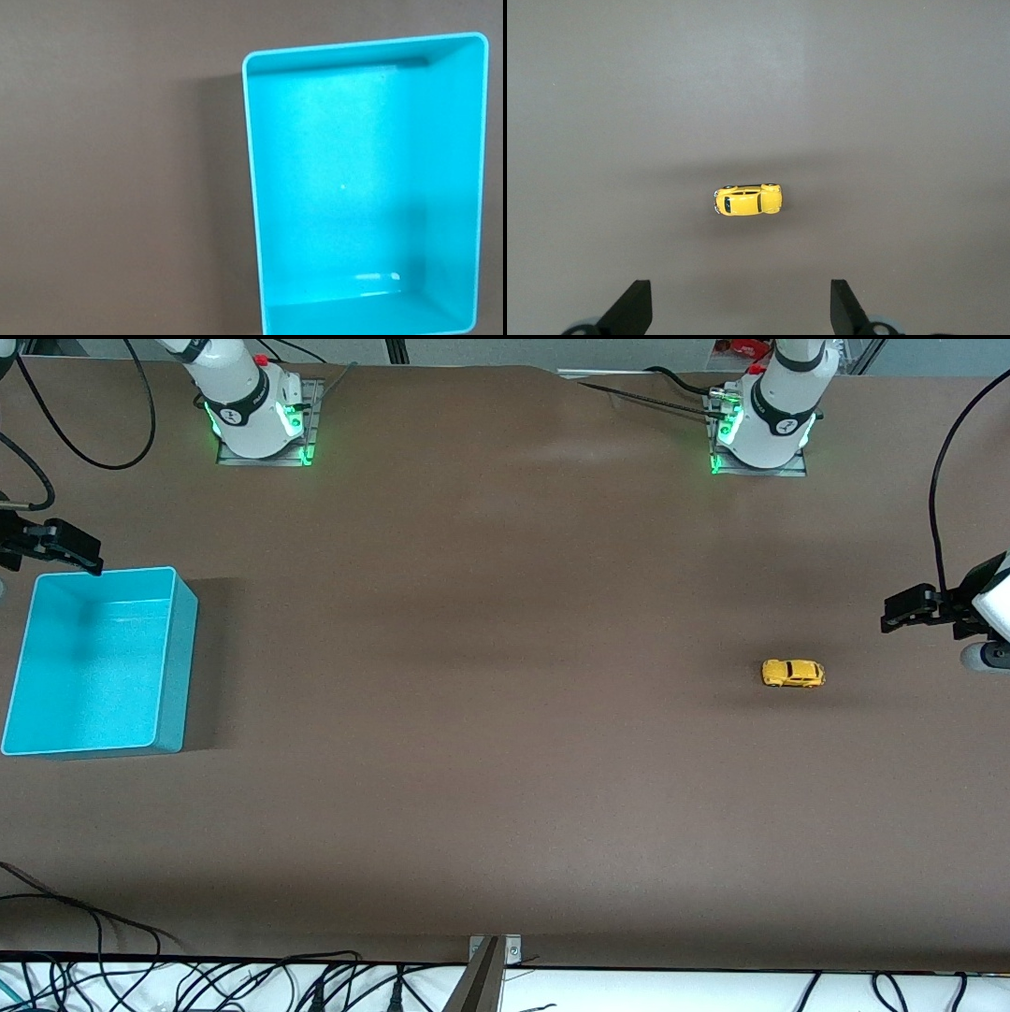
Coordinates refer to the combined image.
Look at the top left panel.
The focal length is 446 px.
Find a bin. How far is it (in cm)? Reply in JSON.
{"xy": [364, 186], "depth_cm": 55.9}
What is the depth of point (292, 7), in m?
0.508
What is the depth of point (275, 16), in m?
0.509
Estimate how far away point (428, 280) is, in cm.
58.9
